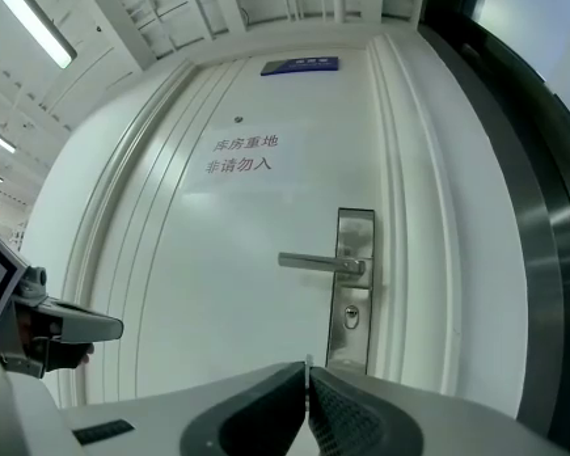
From the camera's point of view, which is nearer: pixel <363, 346> or pixel <249, 353>?
Answer: Pixel <363, 346>
Is there a lever handle in view? Yes or no?
Answer: Yes
